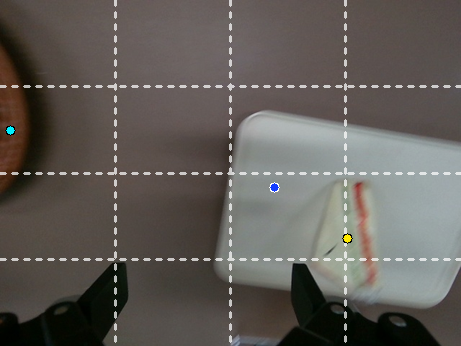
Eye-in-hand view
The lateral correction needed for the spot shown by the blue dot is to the right.
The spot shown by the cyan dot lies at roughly 33.1 cm from the camera.
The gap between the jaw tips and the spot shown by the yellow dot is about 27.6 cm.
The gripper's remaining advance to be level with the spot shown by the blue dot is 24.3 cm.
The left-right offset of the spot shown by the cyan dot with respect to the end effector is 25.1 cm to the left.
